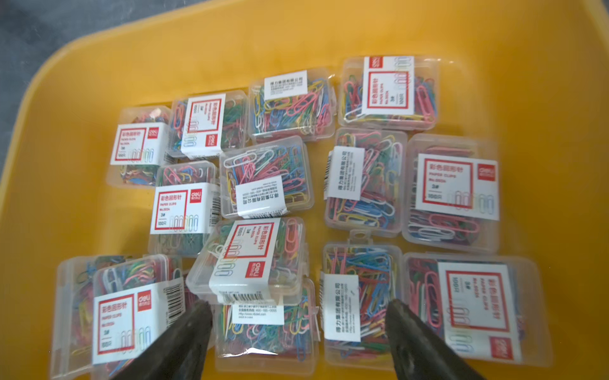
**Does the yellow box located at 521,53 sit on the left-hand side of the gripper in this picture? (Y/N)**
N

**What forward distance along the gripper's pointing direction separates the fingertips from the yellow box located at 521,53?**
Approximately 89 millimeters.

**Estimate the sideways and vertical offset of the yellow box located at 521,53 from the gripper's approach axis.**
134 millimeters to the right and 99 millimeters up.

